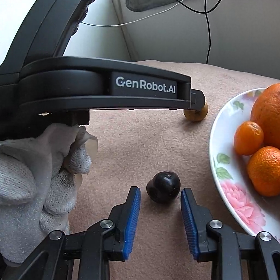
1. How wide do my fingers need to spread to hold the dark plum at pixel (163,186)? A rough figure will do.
1 in.
